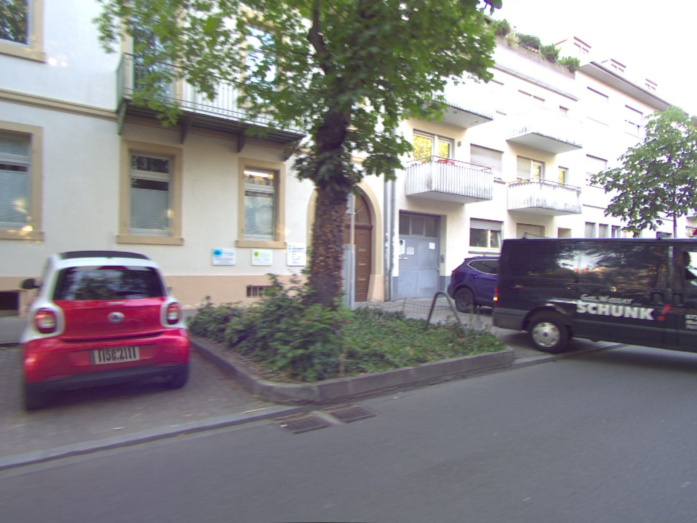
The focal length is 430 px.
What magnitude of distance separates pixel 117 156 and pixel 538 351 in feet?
31.3

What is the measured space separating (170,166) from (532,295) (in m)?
8.45

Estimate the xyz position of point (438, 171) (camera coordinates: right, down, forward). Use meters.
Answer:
(2.87, -2.79, 13.97)

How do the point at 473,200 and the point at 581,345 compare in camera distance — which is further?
the point at 473,200

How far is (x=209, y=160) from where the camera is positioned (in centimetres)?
1075

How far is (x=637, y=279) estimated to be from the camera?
23.0 feet

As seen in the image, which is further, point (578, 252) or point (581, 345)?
point (581, 345)

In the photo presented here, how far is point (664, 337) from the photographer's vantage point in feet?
22.5

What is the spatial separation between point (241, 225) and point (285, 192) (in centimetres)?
160

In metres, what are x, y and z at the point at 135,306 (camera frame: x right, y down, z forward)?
(-2.30, 0.46, 4.51)

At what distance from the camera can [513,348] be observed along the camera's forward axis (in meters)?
7.70

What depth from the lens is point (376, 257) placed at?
14.0 meters

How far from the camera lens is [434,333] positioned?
24.5ft

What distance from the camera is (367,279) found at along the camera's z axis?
14019 mm

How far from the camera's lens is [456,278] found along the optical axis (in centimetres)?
1231

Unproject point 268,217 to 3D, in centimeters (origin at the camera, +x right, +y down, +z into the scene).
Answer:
(-225, -119, 1198)

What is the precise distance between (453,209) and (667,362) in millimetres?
9758

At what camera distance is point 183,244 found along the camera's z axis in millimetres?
10371

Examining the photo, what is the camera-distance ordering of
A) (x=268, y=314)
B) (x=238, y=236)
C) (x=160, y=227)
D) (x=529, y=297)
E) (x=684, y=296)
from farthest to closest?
(x=238, y=236) > (x=160, y=227) > (x=529, y=297) > (x=684, y=296) > (x=268, y=314)

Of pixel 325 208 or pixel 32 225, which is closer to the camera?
pixel 325 208

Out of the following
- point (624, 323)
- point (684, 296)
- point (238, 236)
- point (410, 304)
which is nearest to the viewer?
point (684, 296)

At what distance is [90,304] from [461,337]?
5.26 metres

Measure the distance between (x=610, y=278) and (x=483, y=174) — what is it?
8.71 metres
